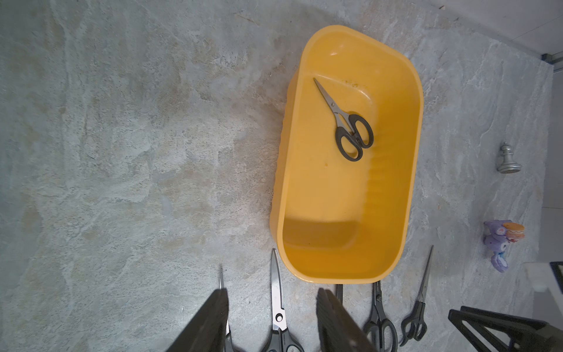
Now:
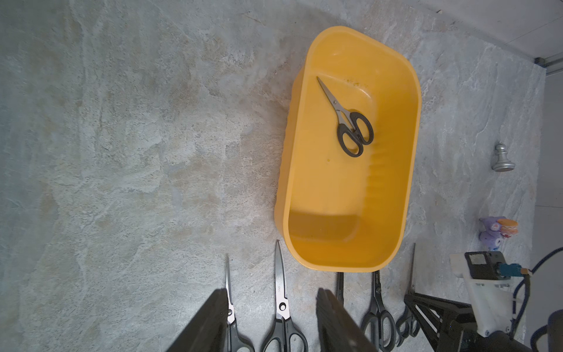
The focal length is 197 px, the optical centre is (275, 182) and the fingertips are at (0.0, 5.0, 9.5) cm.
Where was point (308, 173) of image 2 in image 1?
[304, 178]
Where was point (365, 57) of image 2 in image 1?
[363, 57]
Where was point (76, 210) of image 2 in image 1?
[61, 222]
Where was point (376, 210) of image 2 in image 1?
[376, 216]
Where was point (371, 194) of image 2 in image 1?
[371, 199]
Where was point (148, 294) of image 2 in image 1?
[138, 308]
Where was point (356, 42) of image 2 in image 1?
[354, 42]
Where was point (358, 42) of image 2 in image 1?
[356, 41]
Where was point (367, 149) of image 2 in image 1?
[366, 152]
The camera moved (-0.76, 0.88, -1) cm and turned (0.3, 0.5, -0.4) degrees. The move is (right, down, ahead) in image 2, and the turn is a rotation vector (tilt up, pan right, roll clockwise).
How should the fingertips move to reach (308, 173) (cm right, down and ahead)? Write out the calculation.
Same point in image 1: (304, 178)
Lens distortion: small
With the camera's turn undone = (304, 178) rotated by (-0.3, -0.5, 0.4) degrees = (302, 179)
Parallax in x = 302 - 308 = -6 px, too small to triangulate
Estimated depth ~ 26.6 cm
Right of the camera = (x - centre x) * depth / focal length = (308 - 275) * 26.6 / 197 = 4.5 cm
Down from the camera = (y - centre y) * depth / focal length = (173 - 182) * 26.6 / 197 = -1.2 cm
Offset = (right, down, depth) - fingertips = (4.5, -1.2, 26.6) - (0.0, 5.0, 9.5) = (4.5, -6.2, 17.1) cm
Would closing now pinch that exact spot? no
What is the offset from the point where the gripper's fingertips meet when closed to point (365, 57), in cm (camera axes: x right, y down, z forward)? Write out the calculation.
Same point in image 1: (363, 57)
Lens distortion: small
With the camera's turn undone = (363, 57) rotated by (-0.3, -0.5, 0.4) degrees = (362, 60)
Parallax in x = 362 - 365 = -3 px, too small to triangulate
Estimated depth ~ 23.5 cm
Right of the camera ~ 10.7 cm
Down from the camera ~ -14.0 cm
Offset = (right, down, depth) - fingertips = (10.7, -14.0, 23.5) - (0.0, 5.0, 9.5) = (10.7, -19.0, 14.0) cm
Would closing now pinch that exact spot? no
